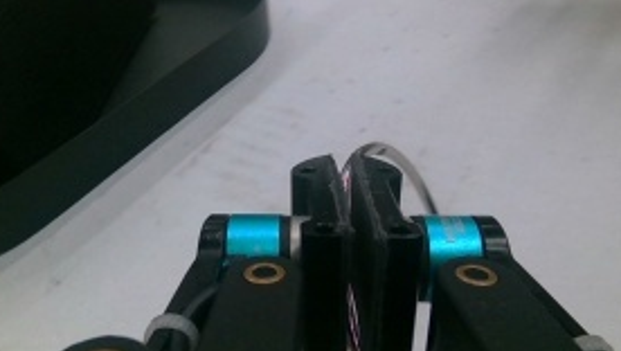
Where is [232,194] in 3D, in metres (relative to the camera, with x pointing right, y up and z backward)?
(-0.036, -0.009, -0.225)

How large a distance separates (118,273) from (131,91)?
0.438 ft

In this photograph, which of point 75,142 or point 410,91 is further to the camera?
point 410,91

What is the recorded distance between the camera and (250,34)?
0.959 feet

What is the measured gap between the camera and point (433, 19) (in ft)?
1.107

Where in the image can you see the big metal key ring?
(421, 181)

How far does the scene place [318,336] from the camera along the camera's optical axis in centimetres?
8.6

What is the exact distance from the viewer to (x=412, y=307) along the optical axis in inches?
3.26

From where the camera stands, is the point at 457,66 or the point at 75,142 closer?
the point at 75,142

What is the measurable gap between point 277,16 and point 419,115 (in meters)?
0.144

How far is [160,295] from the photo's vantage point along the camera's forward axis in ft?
0.613

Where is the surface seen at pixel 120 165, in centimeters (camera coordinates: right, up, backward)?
(-9.4, 0.5, -23.9)

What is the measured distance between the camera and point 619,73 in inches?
11.10

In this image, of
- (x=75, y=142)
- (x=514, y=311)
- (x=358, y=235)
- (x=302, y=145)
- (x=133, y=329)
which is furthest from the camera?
(x=302, y=145)

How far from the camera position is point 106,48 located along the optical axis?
28.9 centimetres

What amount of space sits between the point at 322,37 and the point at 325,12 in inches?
1.35

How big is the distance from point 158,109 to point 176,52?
3.41 inches

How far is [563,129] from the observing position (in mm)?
249
